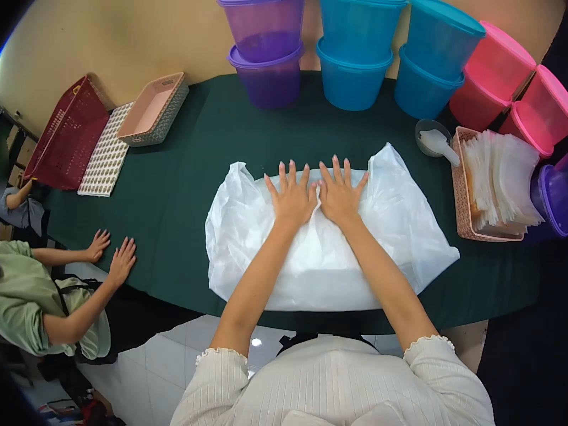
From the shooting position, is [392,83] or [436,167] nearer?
[436,167]

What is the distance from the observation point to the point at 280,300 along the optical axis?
34.2cm

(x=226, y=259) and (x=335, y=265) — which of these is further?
(x=226, y=259)

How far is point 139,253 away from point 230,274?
0.364m

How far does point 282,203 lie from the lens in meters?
0.406

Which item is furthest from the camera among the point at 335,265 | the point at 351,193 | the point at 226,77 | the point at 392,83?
the point at 226,77

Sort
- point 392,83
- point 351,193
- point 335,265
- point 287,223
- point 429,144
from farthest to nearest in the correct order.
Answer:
point 392,83
point 429,144
point 351,193
point 287,223
point 335,265

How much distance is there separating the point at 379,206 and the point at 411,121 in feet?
1.206

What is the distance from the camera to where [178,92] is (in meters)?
0.680

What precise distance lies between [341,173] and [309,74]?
42.0cm

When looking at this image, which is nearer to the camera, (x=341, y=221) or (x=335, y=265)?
(x=335, y=265)

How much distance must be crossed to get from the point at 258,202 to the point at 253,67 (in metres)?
0.361

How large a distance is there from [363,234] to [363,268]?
6.4 cm

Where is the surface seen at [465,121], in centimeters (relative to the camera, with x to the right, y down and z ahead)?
(56.4, -28.6, 45.8)

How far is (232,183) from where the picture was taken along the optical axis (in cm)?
41.1

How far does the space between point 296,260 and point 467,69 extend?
2.345 feet

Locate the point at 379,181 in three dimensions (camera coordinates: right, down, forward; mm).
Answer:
(190, -63, 402)

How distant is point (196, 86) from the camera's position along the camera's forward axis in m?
0.742

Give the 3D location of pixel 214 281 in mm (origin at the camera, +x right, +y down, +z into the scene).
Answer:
(-127, 123, 366)

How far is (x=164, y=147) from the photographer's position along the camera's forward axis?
2.089ft

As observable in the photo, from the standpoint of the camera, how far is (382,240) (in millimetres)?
381

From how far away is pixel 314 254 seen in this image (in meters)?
0.350

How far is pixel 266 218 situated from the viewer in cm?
41.8
